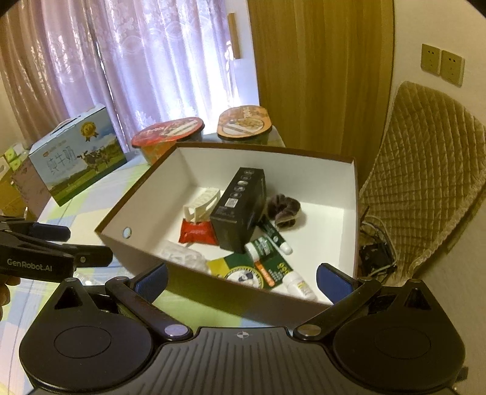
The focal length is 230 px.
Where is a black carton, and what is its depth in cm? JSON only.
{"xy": [237, 213], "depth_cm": 31.7}
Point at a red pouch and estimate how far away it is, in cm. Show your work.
Position in the image: (193, 232)
Edge pixels: (198, 243), (199, 222)
Size in pixels = √((199 - 198)² + (243 - 222)²) = 21 px
Physical size ≈ 3.6 cm
Distance = focal length × physical size / size in pixels = 230 × 3.6 / 21 = 39.4 cm
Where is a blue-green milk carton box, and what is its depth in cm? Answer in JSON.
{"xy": [83, 150], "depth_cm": 51.7}
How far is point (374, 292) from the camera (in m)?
0.074
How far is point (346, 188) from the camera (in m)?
0.359
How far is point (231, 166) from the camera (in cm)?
41.9
